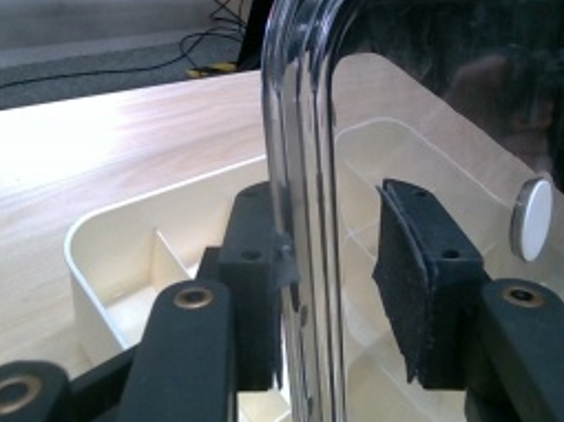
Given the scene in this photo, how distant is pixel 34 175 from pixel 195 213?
13.7cm

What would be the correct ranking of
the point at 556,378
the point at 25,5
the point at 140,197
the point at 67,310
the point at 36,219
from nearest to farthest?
the point at 556,378
the point at 140,197
the point at 67,310
the point at 36,219
the point at 25,5

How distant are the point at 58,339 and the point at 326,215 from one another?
0.799 feet

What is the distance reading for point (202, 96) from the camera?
1.573 feet

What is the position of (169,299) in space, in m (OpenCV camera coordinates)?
(-0.016, 0.013, 0.071)

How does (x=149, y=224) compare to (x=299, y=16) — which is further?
(x=149, y=224)

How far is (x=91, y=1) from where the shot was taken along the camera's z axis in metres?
1.75

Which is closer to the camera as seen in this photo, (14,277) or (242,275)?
(242,275)

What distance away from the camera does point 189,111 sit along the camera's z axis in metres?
0.45

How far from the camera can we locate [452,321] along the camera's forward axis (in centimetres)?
7.4

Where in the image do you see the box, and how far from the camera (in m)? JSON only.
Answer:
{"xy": [116, 246], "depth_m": 0.267}

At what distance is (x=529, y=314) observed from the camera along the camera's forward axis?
6.3 cm

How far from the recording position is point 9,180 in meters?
0.34

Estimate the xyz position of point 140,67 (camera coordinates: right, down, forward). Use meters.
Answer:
(-0.483, -0.492, 1.622)

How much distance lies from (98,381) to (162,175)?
13.07 inches

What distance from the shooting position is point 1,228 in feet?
1.02

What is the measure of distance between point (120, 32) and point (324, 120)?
6.035 feet

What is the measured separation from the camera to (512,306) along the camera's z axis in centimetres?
6.5

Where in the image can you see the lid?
[434,67]
